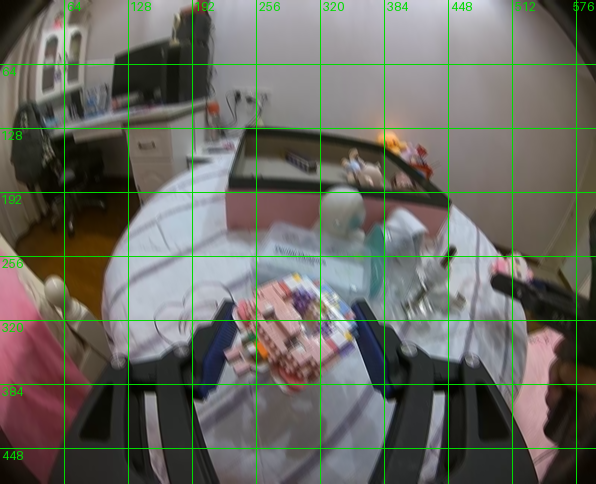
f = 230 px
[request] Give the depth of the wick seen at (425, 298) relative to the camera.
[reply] 7.3 inches.
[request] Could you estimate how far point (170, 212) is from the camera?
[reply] 9.4 inches.
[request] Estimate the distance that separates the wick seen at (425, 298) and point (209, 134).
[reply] 57.2 inches.
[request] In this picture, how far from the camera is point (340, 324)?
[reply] 3.9 inches.
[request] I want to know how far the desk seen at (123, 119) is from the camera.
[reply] 31.7 inches.
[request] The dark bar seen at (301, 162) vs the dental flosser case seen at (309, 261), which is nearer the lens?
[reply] The dental flosser case.
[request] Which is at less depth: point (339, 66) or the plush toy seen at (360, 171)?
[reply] The plush toy seen at (360, 171).
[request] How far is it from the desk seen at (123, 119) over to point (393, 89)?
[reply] 60.7 inches.
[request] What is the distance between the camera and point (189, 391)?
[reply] 2.4 inches.
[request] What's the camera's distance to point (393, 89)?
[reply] 42.0 inches.
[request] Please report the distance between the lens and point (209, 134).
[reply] 49.4 inches.
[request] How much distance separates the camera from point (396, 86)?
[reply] 41.2 inches.
